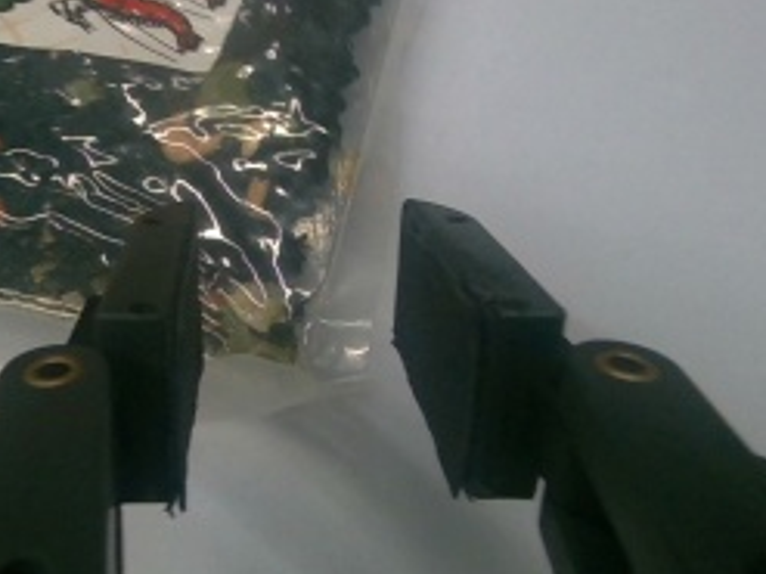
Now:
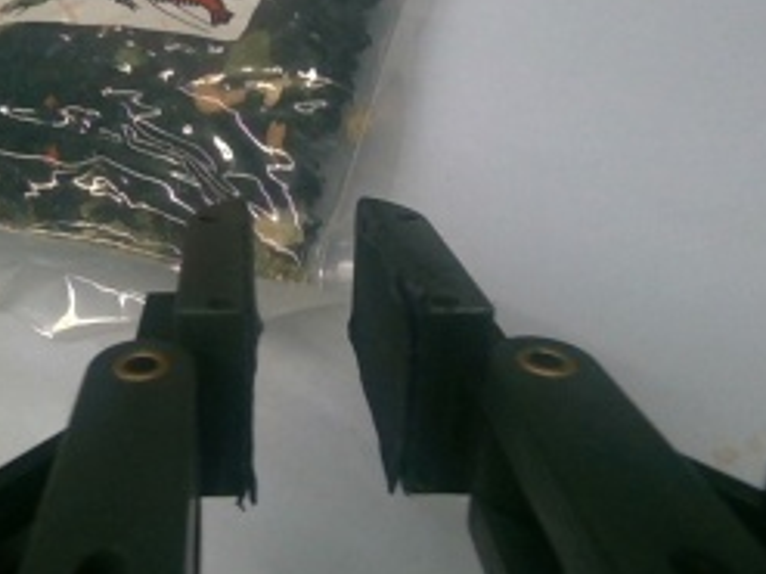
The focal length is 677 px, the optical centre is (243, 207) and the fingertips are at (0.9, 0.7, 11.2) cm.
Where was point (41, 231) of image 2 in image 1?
out of view
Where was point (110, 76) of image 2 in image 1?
[62, 112]
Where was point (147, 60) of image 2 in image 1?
[105, 94]
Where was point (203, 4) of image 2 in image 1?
[167, 26]
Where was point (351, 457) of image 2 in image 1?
out of view
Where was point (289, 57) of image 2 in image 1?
[269, 95]
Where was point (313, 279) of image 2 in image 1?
[304, 366]
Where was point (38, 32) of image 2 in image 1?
out of view
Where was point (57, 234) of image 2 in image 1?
[7, 302]
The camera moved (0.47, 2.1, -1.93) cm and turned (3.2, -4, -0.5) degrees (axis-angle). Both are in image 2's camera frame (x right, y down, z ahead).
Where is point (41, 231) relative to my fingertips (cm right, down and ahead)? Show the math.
Match in image 1: out of view, so can't triangulate
Depth by eye ≈ 16.7 cm
Right of the camera = (x − centre x) × depth / focal length = (41 − 243) × 16.7 / 677 = -5.0 cm
Down from the camera = (y − centre y) × depth / focal length = (231 − 207) × 16.7 / 677 = 0.6 cm
Offset = (right, down, depth) − fingertips = (-5.0, 0.6, 16.7) − (0.9, 0.7, 11.2) = (-5.9, -0.1, 5.5) cm
Between the fingers? no
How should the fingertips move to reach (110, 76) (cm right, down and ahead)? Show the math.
Match in image 1: (62, 112)
Lens distortion: small
Corrected for the turn = (62, 112) rotated by (-3.2, 4, 0.5) degrees = (113, 150)
Shift in y = 150 − 76 = 74 px
Pixels from centre = 150 − 207 = -57 px
Depth = (focal length × move down − pixels from centre × move ahead) / shift = (677 × 2.1 − (-57) × (-1.93)) / 74 = (1421.7 − 110.01) / 74 = 1311.69 / 74 = 17.7 cm
Right of the camera = (x − centre x) × depth / focal length = (110 − 243) × 17.7 / 677 = -3.5 cm
Down from the camera = (y − centre y) × depth / focal length = (76 − 207) × 17.7 / 677 = -3.4 cm
Offset = (right, down, depth) − fingertips = (-3.5, -3.4, 17.7) − (0.9, 0.7, 11.2) = (-4.4, -4.1, 6.5) cm
Between the fingers? no
